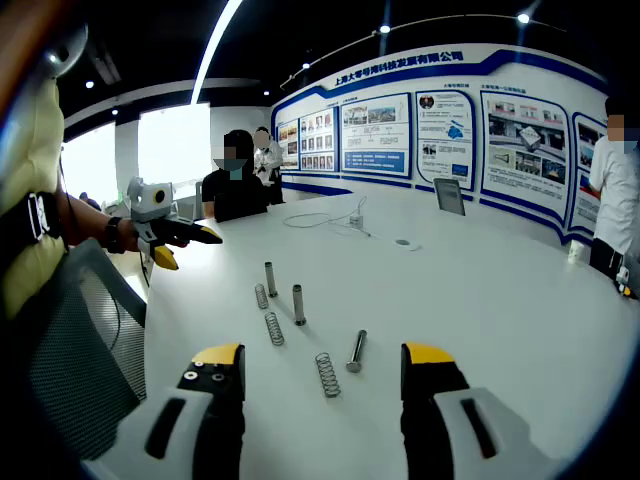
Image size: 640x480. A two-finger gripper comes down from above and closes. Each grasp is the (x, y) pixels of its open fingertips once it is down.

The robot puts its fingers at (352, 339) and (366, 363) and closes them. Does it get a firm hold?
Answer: No

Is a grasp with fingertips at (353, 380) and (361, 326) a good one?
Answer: Yes

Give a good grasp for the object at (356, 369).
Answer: [[343, 351], [371, 356]]

